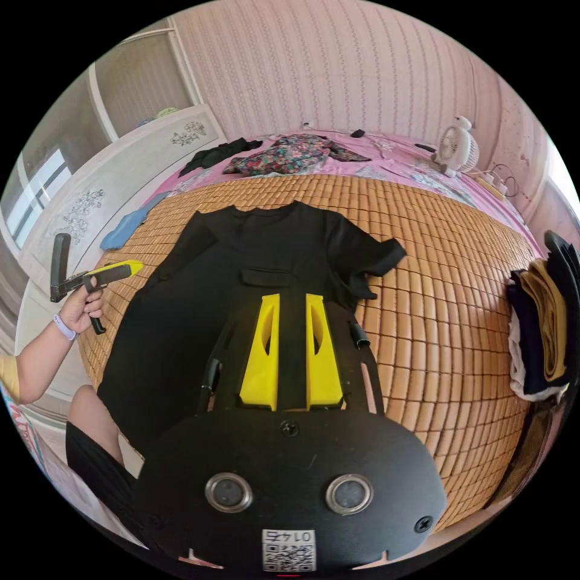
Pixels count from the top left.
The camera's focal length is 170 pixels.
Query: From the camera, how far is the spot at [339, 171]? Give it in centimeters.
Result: Its depth is about 46.9 centimeters.
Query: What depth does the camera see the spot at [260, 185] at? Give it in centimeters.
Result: Roughly 50.2 centimeters.
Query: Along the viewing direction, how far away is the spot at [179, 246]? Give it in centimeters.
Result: 37.5 centimeters from the camera.
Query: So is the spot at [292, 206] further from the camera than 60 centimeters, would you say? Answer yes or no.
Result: no
